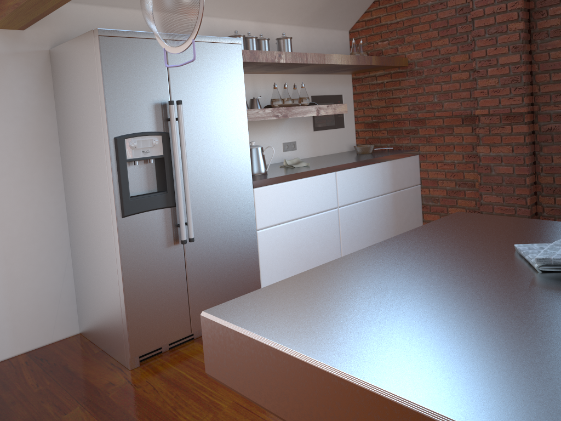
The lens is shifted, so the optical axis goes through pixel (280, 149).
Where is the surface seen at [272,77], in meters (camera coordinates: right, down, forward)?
(-0.07, -0.62, 4.15)

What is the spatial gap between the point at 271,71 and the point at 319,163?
33.1 inches

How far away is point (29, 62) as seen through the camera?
2844mm

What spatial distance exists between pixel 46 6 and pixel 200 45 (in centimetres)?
82

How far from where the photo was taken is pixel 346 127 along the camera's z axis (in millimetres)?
4833

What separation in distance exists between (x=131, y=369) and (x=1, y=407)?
0.59 meters

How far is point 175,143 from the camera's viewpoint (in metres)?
2.62

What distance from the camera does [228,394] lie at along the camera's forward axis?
2.23 meters

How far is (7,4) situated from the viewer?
238 cm

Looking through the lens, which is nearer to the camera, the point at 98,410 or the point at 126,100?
the point at 98,410

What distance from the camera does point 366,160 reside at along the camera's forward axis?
3879mm

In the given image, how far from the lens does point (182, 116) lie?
2.65m

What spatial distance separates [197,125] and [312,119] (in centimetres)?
188

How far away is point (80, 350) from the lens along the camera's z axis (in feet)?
9.19

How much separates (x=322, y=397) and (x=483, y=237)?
0.76 meters

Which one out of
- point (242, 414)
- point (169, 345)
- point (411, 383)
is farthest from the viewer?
point (169, 345)

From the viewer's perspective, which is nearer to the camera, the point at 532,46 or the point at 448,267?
the point at 448,267

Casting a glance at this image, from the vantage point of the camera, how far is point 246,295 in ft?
3.27

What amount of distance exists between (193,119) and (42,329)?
61.5 inches

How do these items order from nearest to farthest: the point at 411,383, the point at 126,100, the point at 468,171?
the point at 411,383, the point at 126,100, the point at 468,171

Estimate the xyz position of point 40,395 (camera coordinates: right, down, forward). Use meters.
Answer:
(-1.17, 1.20, 2.35)

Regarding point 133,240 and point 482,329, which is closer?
point 482,329

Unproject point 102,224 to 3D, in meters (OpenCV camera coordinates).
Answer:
(-0.96, 0.40, 2.59)
